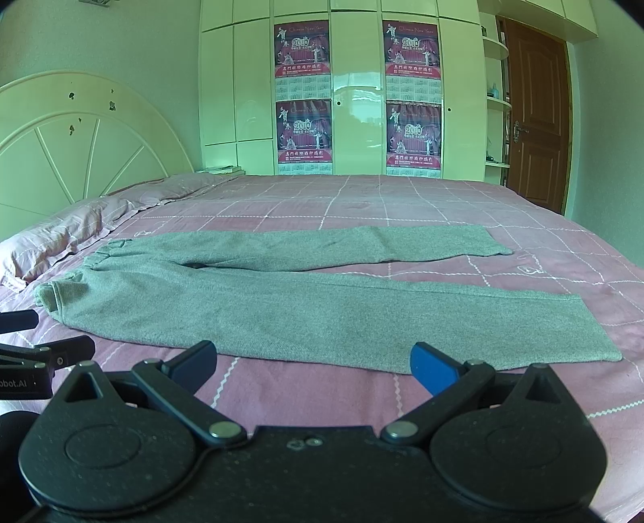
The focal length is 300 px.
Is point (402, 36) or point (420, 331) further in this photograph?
point (402, 36)

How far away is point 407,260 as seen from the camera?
47.8cm

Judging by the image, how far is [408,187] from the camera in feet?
3.69

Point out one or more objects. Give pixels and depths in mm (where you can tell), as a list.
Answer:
- bed (403, 201)
- brown door (531, 117): 1840 mm

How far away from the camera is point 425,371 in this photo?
0.12 m

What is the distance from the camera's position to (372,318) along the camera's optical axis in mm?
310

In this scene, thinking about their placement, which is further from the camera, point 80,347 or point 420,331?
point 420,331

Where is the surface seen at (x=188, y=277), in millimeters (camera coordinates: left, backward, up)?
(187, -417, -4)

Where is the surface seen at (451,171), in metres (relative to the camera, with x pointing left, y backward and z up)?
(-0.945, -1.860, 0.720)

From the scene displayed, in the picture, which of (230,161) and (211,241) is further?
(230,161)

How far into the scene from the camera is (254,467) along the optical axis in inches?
1.83

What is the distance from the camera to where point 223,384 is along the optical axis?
9.29 inches

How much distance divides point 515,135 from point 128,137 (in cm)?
280.7

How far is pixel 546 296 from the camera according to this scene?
30.9 cm

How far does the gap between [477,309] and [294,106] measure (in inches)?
76.45

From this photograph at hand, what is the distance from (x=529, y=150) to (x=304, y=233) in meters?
2.55

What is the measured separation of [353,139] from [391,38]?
80.0cm

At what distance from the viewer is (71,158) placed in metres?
0.88
